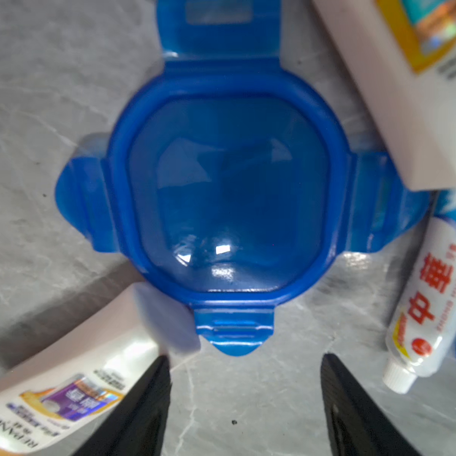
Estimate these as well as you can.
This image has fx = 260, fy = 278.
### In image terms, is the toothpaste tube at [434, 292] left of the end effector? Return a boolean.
False

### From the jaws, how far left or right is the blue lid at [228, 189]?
Left: 0.7 cm.

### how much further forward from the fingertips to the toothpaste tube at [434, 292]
Roughly 0.8 cm.

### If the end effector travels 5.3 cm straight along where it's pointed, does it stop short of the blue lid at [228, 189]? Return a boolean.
False

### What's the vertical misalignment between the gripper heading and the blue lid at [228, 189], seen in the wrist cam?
Up: 5.6 cm.

